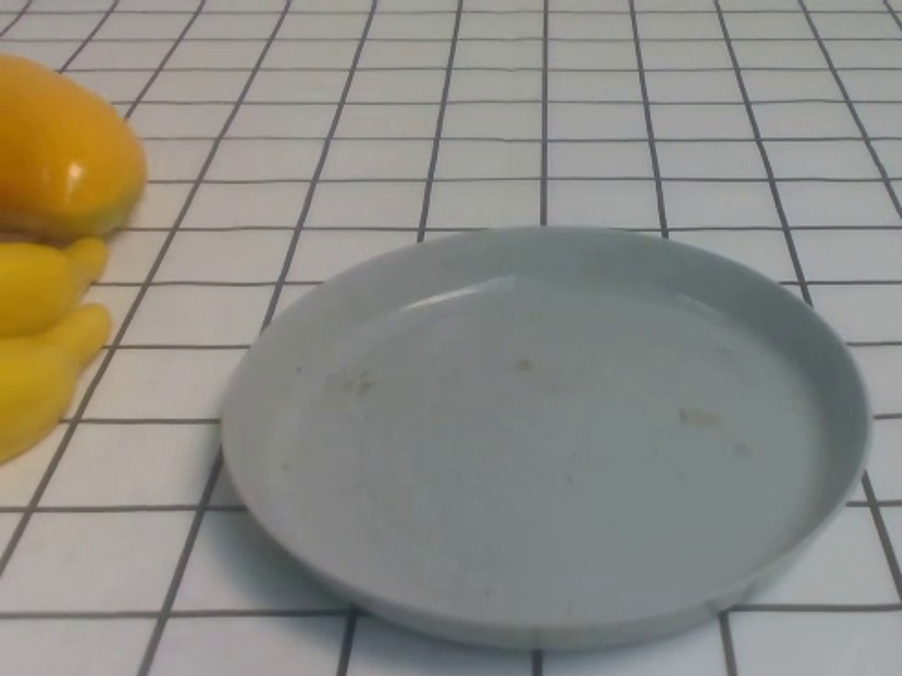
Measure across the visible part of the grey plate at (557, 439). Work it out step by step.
Actual size ≈ 19.0 cm
Edges: (223, 439), (868, 439)
Apparent size = 868 - 223 = 645 px
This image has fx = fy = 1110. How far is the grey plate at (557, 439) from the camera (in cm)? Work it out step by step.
Depth = focal length · actual size / apparent size = 1110 · 19.0 / 645 = 32.7 cm
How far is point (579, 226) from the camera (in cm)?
46.0
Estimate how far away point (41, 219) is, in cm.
41.5
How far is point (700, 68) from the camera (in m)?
0.583
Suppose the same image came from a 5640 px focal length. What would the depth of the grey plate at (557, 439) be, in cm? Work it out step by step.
Depth = focal length · actual size / apparent size = 5640 · 19.0 / 645 = 166.1 cm
